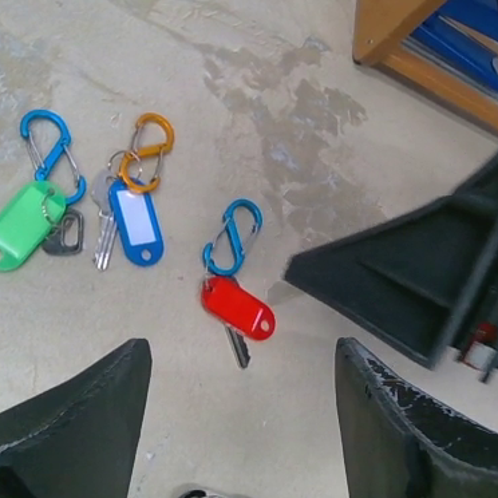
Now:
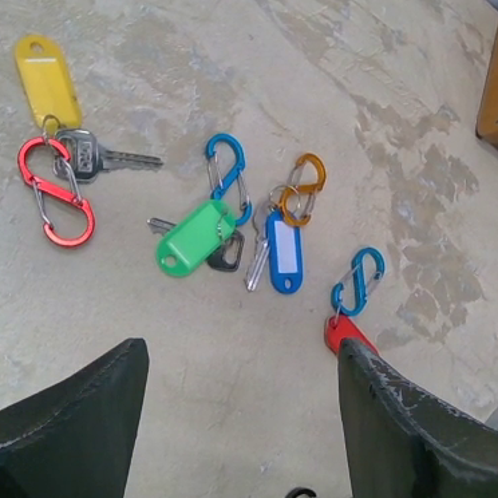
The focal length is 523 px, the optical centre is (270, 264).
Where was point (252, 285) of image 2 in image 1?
[102, 264]
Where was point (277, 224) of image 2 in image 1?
[121, 194]
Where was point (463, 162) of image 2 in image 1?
[343, 92]
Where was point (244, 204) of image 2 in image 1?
[76, 180]
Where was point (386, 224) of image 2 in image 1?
[259, 172]
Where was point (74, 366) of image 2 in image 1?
out of view
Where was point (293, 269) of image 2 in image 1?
[150, 238]
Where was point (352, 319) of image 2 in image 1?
[233, 278]
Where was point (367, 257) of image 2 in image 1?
[240, 210]
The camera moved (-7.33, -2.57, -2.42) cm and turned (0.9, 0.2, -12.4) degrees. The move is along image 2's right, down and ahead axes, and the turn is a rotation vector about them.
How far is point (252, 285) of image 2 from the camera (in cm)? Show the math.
Match in image 1: (102, 264)
Lens distortion: small
With the camera's turn undone = (102, 264) rotated by (-0.9, -0.2, 12.4) degrees = (103, 236)
Shift in x = 103 - 252 = -149 px
Pixels from centre = 103 - 270 = -167 px
Depth = (focal length · move right - pixels from centre · move ahead) / shift = (523 · (-7.33) - (-167) · (-2.42)) / (-149) = (-3833.59 - 404.14) / (-149) = -4237.73 / (-149) = 28.4 cm
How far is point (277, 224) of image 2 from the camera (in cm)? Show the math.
Match in image 1: (121, 194)
Lens distortion: small
With the camera's turn undone = (121, 194) rotated by (-0.9, -0.2, 12.4) degrees = (137, 172)
Shift in x = 137 - 277 = -140 px
Pixels from centre = 137 - 270 = -133 px
Depth = (focal length · move right - pixels from centre · move ahead) / shift = (523 · (-7.33) - (-133) · (-2.42)) / (-140) = (-3833.59 - 321.86) / (-140) = -4155.45 / (-140) = 29.7 cm
